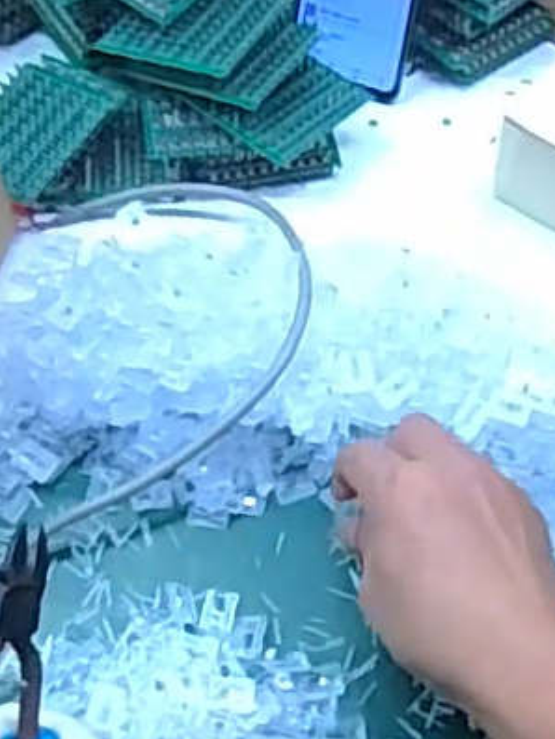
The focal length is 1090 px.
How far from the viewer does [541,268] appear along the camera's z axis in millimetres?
586

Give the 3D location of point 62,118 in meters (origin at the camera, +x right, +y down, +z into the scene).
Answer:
(-0.127, -0.148, 0.659)

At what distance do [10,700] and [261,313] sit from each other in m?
0.23

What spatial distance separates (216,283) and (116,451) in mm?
101

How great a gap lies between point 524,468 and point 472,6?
0.30 m

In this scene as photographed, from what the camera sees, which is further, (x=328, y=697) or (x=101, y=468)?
(x=101, y=468)

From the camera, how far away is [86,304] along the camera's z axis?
57.2 centimetres

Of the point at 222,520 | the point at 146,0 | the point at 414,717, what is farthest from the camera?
the point at 146,0

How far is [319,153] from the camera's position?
2.153 ft

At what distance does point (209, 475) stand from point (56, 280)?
5.74 inches

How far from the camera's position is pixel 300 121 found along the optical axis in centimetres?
64.6

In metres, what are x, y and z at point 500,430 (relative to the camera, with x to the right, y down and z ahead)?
(0.110, 0.031, 0.535)

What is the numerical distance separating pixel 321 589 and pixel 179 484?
8.9 cm

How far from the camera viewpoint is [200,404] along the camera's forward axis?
557 mm

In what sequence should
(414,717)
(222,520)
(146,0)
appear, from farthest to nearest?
1. (146,0)
2. (222,520)
3. (414,717)

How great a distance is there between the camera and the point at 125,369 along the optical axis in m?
0.56

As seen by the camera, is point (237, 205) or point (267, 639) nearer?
point (267, 639)

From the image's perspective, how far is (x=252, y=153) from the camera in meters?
0.64

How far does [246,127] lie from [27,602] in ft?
1.08

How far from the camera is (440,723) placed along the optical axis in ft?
1.61

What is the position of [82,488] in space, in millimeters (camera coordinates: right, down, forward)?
(-100, 62, 566)

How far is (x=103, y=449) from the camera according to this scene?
22.14 inches

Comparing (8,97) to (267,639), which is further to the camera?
(8,97)
